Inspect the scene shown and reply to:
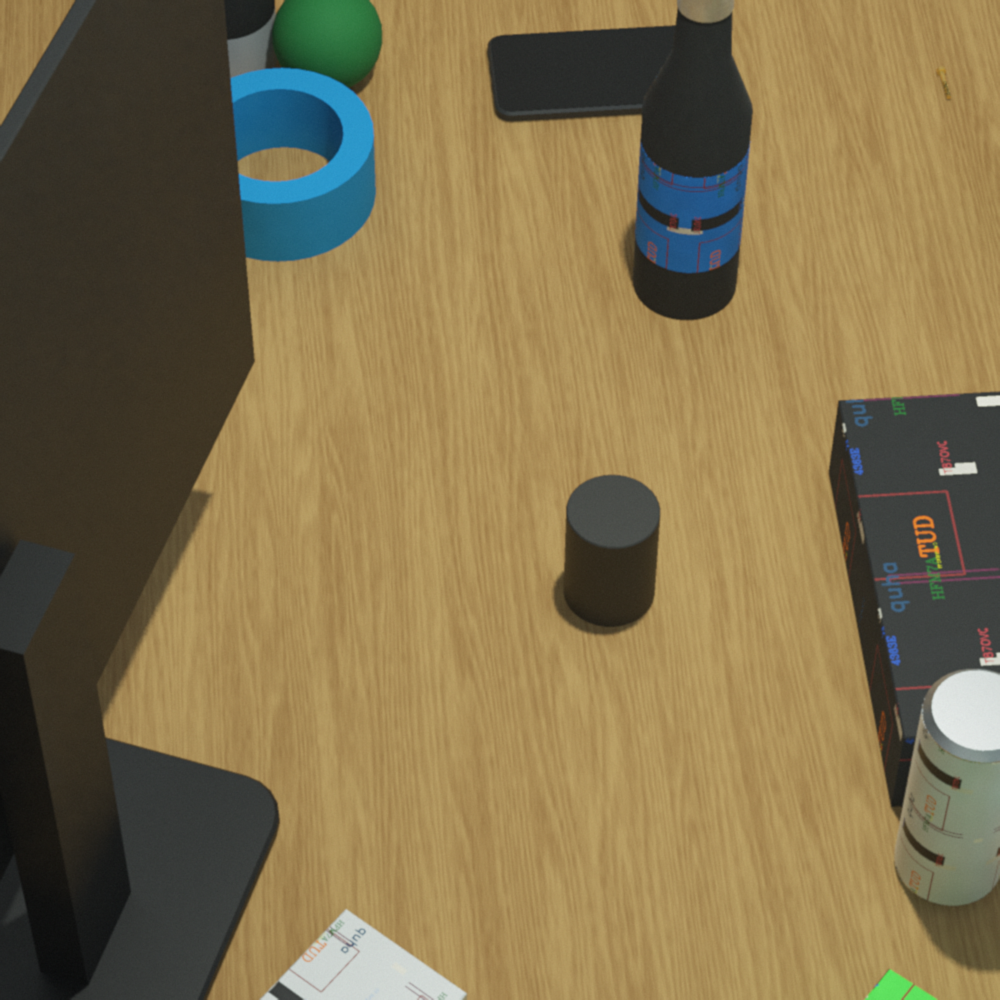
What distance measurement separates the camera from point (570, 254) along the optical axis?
1801 mm

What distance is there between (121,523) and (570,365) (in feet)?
1.25

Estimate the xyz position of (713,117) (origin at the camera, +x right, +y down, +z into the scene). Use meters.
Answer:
(0.114, -0.204, 1.653)

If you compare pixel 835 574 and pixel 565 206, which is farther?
pixel 565 206

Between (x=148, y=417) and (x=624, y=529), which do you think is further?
(x=624, y=529)

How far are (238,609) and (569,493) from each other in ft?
0.63

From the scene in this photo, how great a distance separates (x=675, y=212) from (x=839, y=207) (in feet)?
0.53

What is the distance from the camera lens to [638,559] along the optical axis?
159.2cm

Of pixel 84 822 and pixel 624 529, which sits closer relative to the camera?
pixel 84 822

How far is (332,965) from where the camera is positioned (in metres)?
1.47

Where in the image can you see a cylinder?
(611, 550)

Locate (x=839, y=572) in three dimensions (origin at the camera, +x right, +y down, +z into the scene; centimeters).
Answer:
(18.1, 3.9, 165.6)

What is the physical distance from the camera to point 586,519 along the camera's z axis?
1.59 meters

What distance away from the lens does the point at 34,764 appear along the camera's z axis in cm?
134.0

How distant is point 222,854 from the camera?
1.53 meters

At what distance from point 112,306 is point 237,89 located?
484 millimetres

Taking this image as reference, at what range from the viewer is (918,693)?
5.022 ft

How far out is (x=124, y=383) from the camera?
4.598 feet
